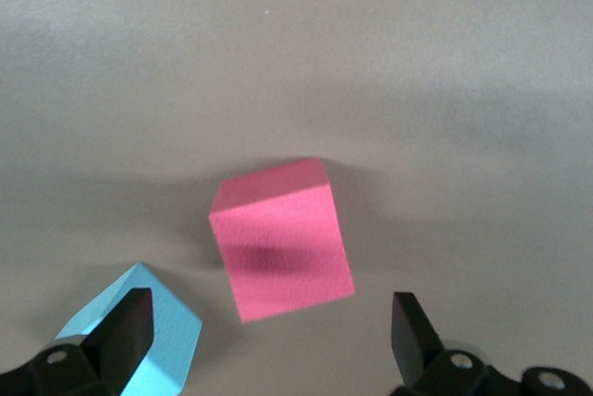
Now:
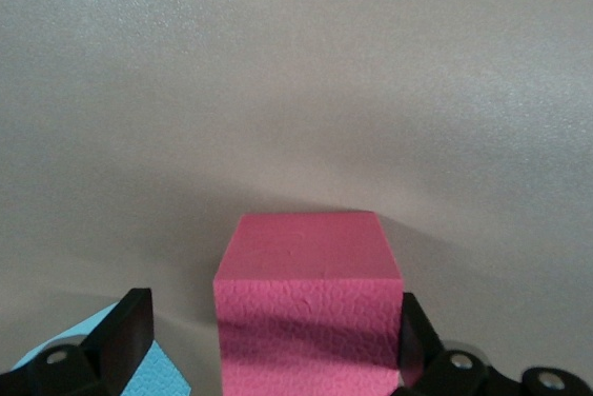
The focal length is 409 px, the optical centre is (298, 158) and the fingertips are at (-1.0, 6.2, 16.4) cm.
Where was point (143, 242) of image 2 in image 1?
[146, 216]
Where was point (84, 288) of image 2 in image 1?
[108, 258]
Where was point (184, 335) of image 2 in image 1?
[190, 280]
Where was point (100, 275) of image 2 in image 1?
[118, 246]
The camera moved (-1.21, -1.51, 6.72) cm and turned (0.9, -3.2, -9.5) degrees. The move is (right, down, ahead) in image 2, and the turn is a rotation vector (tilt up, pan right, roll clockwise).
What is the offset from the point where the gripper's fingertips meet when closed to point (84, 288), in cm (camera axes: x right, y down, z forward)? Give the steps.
Same point in image 1: (108, 258)
Lens distortion: small
Corrected for the turn = (108, 258) rotated by (-0.9, 3.2, 9.5) degrees = (120, 232)
Disparity in y = 232 − 288 = -56 px
Pixels from centre = 232 − 158 = 74 px
Depth = (focal length × move down − pixels from centre × move ahead) ÷ disparity = (409 × (-1.51) − 74 × 6.72) ÷ (-56) = (-617.59 − 497.28) ÷ (-56) = -1114.87 ÷ (-56) = 19.9 cm
Right of the camera = (x − centre x) × depth ÷ focal length = (84 − 298) × 19.9 ÷ 409 = -10.4 cm
Down from the camera = (y − centre y) × depth ÷ focal length = (288 − 158) × 19.9 ÷ 409 = 6.3 cm
From the fingertips = (right, down, depth) − fingertips = (-10.4, 6.3, 19.9) − (-1.0, 6.2, 16.4) = (-9.4, 0.1, 3.5) cm
Between the fingers? no
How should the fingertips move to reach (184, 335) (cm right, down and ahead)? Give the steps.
Same point in image 1: (190, 280)
Lens distortion: small
Corrected for the turn = (190, 280) rotated by (-0.9, 3.2, 9.5) degrees = (195, 268)
Disparity in y = 268 − 335 = -67 px
Pixels from centre = 268 − 158 = 110 px
Depth = (focal length × move down − pixels from centre × move ahead) ÷ disparity = (409 × (-1.51) − 110 × 6.72) ÷ (-67) = (-617.59 − 739.2) ÷ (-67) = -1356.79 ÷ (-67) = 20.3 cm
Right of the camera = (x − centre x) × depth ÷ focal length = (184 − 298) × 20.3 ÷ 409 = -5.7 cm
Down from the camera = (y − centre y) × depth ÷ focal length = (335 − 158) × 20.3 ÷ 409 = 8.8 cm
From the fingertips = (right, down, depth) − fingertips = (-5.7, 8.8, 20.3) − (-1.0, 6.2, 16.4) = (-4.7, 2.6, 3.9) cm
Between the fingers? no
